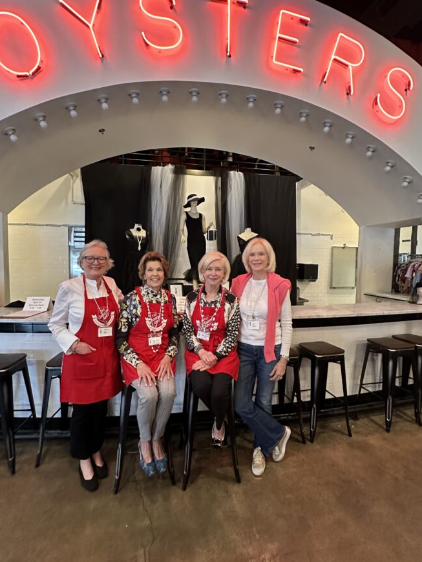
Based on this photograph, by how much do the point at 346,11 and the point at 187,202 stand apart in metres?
2.62

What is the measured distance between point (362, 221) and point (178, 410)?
351cm

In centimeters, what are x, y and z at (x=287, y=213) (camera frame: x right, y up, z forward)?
(132, 118, 527)

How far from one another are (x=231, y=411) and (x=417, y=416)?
1.82 metres

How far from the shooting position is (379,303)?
320cm

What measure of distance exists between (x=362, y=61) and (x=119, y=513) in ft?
12.1

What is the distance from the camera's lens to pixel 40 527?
4.99 feet

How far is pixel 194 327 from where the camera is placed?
1.87 meters

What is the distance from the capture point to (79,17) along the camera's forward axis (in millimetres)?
2044

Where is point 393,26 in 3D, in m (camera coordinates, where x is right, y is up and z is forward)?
(1.72, 2.40, 2.87)

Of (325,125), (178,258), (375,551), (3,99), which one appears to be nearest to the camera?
(375,551)

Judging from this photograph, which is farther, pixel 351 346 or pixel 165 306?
pixel 351 346

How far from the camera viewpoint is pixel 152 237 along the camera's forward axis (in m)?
4.66

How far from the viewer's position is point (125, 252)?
15.3 feet

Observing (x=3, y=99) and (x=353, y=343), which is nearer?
(x=3, y=99)

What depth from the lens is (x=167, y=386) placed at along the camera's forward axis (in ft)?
5.71

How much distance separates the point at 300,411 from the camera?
229cm

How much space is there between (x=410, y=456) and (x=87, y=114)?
3570 millimetres

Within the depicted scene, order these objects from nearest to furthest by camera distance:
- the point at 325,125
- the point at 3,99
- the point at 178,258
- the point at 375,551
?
the point at 375,551 < the point at 3,99 < the point at 325,125 < the point at 178,258

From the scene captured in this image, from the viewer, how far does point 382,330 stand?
2.92 meters

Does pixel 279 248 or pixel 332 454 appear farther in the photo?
pixel 279 248

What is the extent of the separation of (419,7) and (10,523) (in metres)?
5.00

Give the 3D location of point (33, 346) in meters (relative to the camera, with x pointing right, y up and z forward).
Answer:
(-1.36, -0.50, 2.26)
